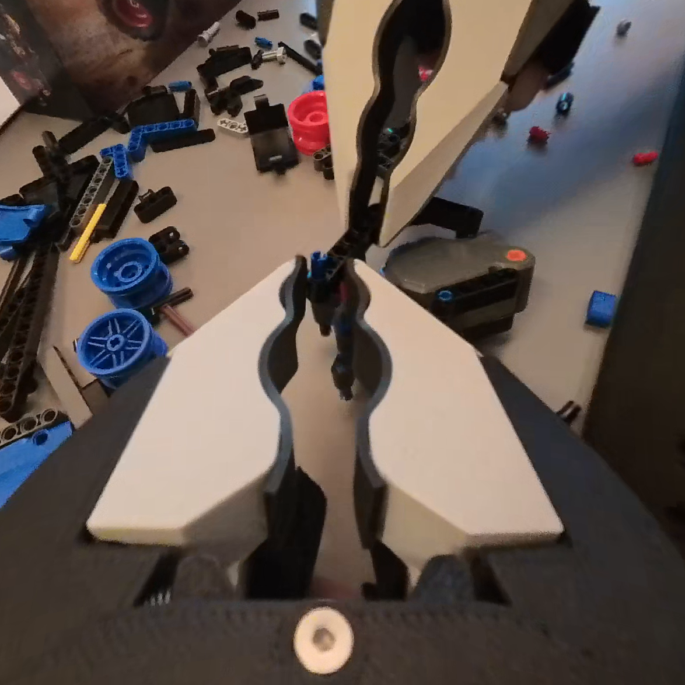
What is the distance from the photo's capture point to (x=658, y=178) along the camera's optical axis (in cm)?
21.9

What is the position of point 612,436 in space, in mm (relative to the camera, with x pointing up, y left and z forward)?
(-30, -88, 159)

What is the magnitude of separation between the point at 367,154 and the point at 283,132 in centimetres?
12.9

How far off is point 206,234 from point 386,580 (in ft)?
0.581

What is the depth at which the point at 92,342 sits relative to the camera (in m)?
0.192

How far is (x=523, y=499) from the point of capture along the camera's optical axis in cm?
7.0

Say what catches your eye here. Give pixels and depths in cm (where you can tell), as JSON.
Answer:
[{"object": "blue pin", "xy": [316, 266]}, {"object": "grey table", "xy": [252, 215], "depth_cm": 24.2}]

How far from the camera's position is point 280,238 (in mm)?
233

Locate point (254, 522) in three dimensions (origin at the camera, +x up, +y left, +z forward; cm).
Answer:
(-2.6, 1.3, 7.1)

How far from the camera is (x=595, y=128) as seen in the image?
0.249 m

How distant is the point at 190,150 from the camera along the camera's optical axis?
0.273m

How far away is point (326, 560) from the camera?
6.38 inches

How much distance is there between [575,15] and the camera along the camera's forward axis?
0.139 metres

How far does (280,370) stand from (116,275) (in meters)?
0.146
